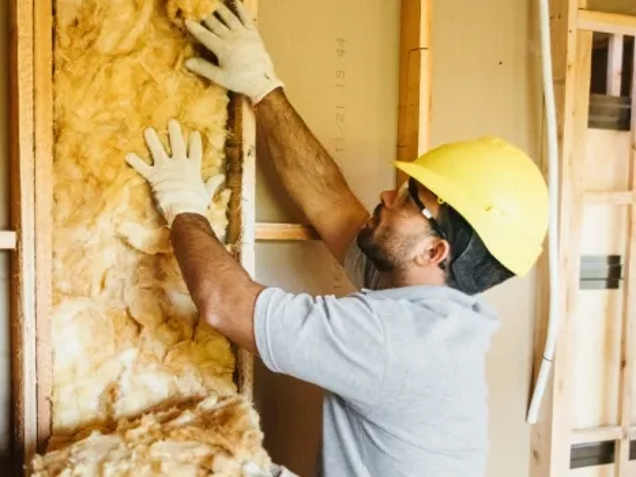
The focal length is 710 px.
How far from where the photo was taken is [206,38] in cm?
175

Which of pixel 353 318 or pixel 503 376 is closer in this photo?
pixel 353 318

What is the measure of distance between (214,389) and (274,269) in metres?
0.45

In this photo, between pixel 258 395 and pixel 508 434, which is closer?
pixel 258 395

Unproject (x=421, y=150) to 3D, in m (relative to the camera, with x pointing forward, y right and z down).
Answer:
(2.14, 0.30, -0.26)

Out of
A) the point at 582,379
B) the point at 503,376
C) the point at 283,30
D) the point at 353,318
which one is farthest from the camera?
the point at 582,379

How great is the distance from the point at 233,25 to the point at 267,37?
333mm

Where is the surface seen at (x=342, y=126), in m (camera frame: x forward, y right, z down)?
(2.25, 0.08, -0.35)

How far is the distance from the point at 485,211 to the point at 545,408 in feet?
3.91

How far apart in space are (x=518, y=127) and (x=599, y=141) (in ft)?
2.02

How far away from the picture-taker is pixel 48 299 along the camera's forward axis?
64.4 inches

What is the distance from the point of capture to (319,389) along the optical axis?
2272 millimetres

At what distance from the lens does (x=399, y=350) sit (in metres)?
1.52

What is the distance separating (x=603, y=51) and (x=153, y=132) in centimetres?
242

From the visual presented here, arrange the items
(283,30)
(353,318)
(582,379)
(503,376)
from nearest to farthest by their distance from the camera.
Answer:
1. (353,318)
2. (283,30)
3. (503,376)
4. (582,379)

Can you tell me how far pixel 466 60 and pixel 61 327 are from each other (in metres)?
1.58

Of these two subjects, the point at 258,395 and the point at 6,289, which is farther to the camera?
the point at 258,395

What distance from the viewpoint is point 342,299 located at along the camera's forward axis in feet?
5.24

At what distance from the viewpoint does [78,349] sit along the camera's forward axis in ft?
5.60

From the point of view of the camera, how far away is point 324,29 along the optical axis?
2.20 m

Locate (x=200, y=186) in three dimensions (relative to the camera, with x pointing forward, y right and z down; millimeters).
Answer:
(1777, -295, -132)

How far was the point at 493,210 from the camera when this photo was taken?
1683mm

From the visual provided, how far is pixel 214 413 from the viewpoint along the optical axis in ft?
5.54
